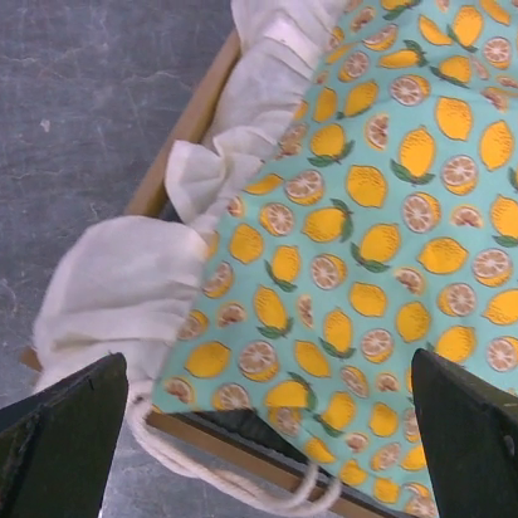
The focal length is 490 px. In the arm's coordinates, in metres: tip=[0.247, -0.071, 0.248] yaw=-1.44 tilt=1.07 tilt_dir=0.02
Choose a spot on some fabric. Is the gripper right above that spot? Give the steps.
Fabric: at (459, 200)
Going straight down, the gripper lands at: (234, 379)
Offset right in the picture ≈ 0.108 m
Offset up in the picture ≈ 0.088 m
Picture right, in the arm's axes = (cos(yaw), sin(yaw)) = (cos(-1.44), sin(-1.44)) = (0.130, -0.991)
Picture up, in the arm's axes = (-sin(yaw), cos(yaw)) = (0.991, 0.130)
Move = offset right × picture right + offset up × picture up = 0.108 × (0.130, -0.991) + 0.088 × (0.991, 0.130) = (0.101, -0.096) m
Target = tip + move = (0.247, -0.071) + (0.101, -0.096) = (0.348, -0.167) m
Distance to move = √(0.101² + (-0.096)²) = 0.139 m
Lined up (within 0.02 m)? 0.139 ≥ 0.02, so no
